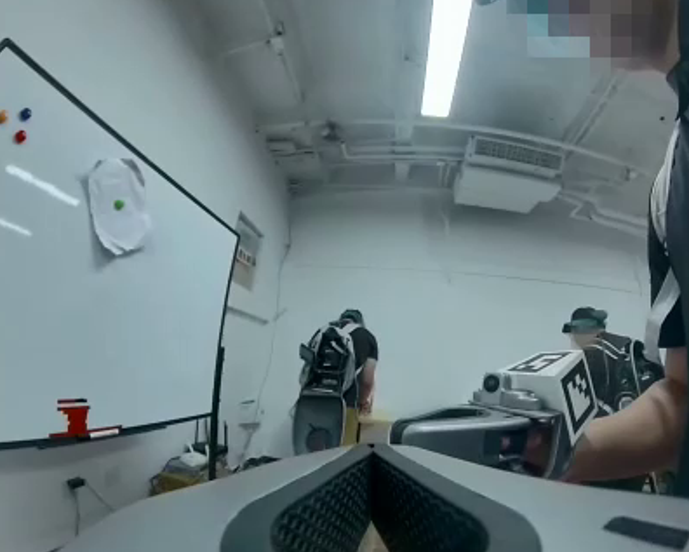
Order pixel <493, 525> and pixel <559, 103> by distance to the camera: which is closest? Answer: Pixel <493, 525>
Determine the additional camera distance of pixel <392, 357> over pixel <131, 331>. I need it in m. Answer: About 1.70 m
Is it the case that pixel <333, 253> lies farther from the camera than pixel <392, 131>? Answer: Yes
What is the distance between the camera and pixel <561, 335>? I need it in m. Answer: About 2.23 m
